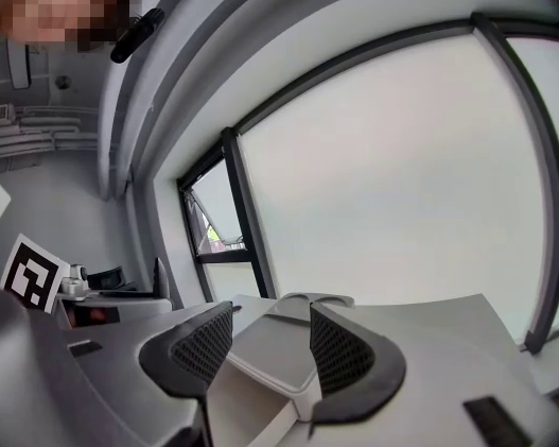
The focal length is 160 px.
larger camera distance the container at (274, 349) or pixel (329, 297)	pixel (329, 297)
distance between pixel (254, 183) and the container at (274, 349)	0.946 meters
lens-to-pixel (254, 183) distance	1.037 meters
pixel (130, 190) vs pixel (185, 96) nearer	pixel (185, 96)
camera depth of pixel (367, 233)	0.707 meters
